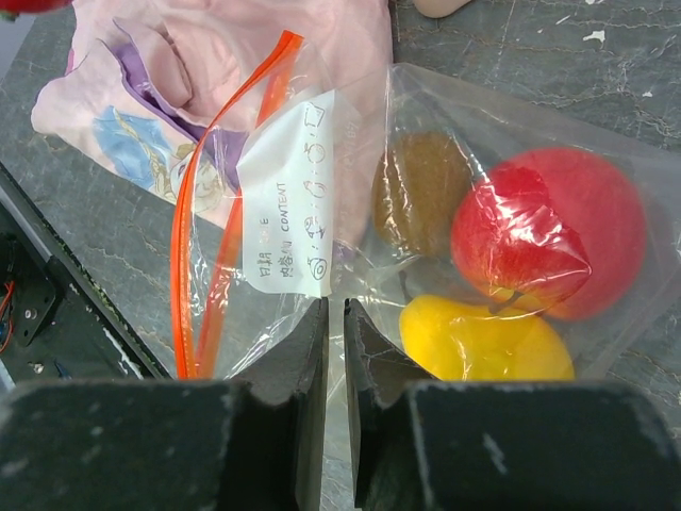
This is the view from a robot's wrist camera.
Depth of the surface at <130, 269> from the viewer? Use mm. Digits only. 366
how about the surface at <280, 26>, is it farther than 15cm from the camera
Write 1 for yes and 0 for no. 1
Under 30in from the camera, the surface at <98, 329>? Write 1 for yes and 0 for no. 1
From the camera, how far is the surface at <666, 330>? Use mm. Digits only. 200
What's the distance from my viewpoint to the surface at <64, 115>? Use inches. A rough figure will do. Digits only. 15
